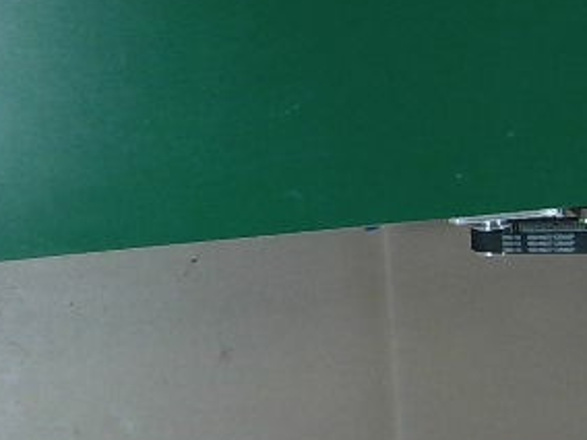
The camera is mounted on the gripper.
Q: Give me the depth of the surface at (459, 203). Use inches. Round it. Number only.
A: 16
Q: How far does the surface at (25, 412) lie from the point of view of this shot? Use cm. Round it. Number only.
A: 52
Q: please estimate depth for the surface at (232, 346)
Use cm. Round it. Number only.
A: 51
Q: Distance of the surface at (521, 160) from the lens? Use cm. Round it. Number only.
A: 40
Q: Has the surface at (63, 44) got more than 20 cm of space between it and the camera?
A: Yes.
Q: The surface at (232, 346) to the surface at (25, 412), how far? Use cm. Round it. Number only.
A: 11
